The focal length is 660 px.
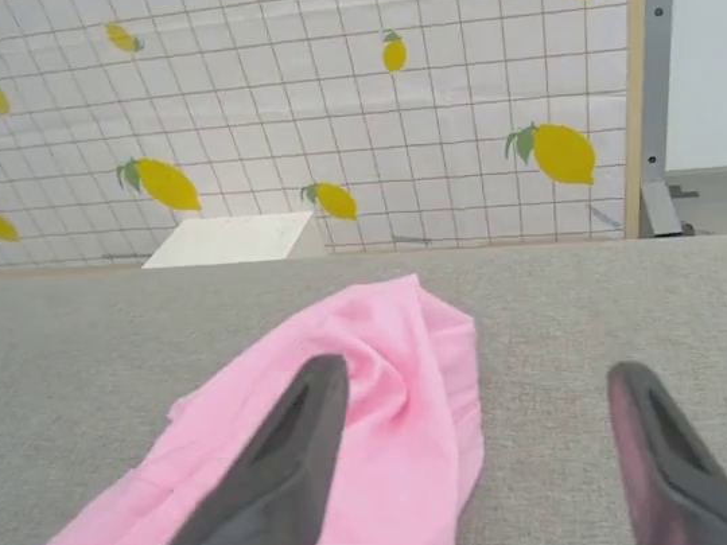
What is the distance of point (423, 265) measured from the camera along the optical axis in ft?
1.392

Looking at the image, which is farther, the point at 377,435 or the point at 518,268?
the point at 518,268

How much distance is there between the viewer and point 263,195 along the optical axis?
1.015 m

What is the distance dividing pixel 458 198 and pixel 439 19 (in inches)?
9.40

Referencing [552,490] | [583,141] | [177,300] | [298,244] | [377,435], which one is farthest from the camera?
[298,244]

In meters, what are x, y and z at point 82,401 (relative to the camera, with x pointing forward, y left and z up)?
(0.372, 0.147, -0.069)

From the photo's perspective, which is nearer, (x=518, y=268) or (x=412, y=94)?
(x=518, y=268)

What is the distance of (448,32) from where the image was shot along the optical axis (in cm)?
81.5

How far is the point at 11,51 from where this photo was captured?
97.9cm

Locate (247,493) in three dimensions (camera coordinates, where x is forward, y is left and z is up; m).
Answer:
(0.082, 0.014, -0.027)

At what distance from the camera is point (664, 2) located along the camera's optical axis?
865 mm

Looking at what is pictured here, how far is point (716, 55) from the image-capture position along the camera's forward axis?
89.7cm

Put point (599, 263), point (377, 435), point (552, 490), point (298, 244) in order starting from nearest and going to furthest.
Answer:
point (377, 435) < point (552, 490) < point (599, 263) < point (298, 244)

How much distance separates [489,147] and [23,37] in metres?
0.634

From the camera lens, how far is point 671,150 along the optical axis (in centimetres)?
98.8

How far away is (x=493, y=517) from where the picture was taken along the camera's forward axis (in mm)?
248

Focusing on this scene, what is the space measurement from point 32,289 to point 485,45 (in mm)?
564

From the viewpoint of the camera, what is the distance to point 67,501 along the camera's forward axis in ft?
1.017

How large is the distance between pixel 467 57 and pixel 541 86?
3.86 inches

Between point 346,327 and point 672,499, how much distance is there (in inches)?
7.30

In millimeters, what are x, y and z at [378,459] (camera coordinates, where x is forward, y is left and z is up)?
(219, -6, -62)

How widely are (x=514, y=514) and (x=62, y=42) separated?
0.924 m

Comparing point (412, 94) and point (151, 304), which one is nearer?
point (151, 304)
